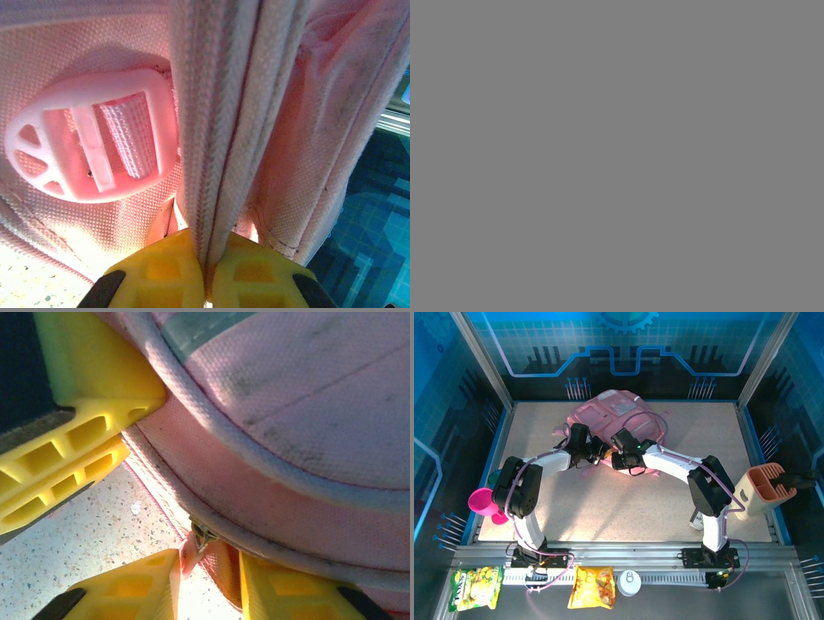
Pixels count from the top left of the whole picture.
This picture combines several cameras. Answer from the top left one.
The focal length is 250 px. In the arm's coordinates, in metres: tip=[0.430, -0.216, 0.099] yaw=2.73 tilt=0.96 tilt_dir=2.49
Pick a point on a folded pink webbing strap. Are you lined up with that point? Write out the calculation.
Folded pink webbing strap: at (221, 122)
Spot straight below the gripper: (168, 218)
Error right in the picture ≈ 0.001 m
Error up in the picture ≈ 0.054 m
Picture right, in the arm's axes = (cos(yaw), sin(yaw)) = (cos(2.73), sin(2.73)) = (-0.916, 0.400)
Picture up, in the arm's axes = (-sin(yaw), cos(yaw)) = (-0.400, -0.916)
Move = error right * picture right + error up * picture up = 0.001 * (-0.916, 0.400) + 0.054 * (-0.400, -0.916) = (-0.023, -0.049) m
Target = tip + move = (0.430, -0.216) + (-0.023, -0.049) = (0.407, -0.265) m
Length of the move = sqrt((-0.023)^2 + (-0.049)^2) = 0.054 m
Lined up (within 0.02 m)? 0.054 >= 0.02, so no
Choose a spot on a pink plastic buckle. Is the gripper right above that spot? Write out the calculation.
Pink plastic buckle: at (97, 144)
Spot straight below the gripper: (168, 218)
Error right in the picture ≈ -0.013 m
Error up in the picture ≈ 0.040 m
Picture right, in the arm's axes = (cos(yaw), sin(yaw)) = (cos(2.73), sin(2.73)) = (-0.916, 0.400)
Picture up, in the arm's axes = (-sin(yaw), cos(yaw)) = (-0.400, -0.916)
Move = error right * picture right + error up * picture up = -0.013 * (-0.916, 0.400) + 0.040 * (-0.400, -0.916) = (-0.004, -0.042) m
Target = tip + move = (0.430, -0.216) + (-0.004, -0.042) = (0.426, -0.258) m
Length of the move = sqrt((-0.004)^2 + (-0.042)^2) = 0.042 m
Lined up (within 0.02 m)? 0.042 >= 0.02, so no
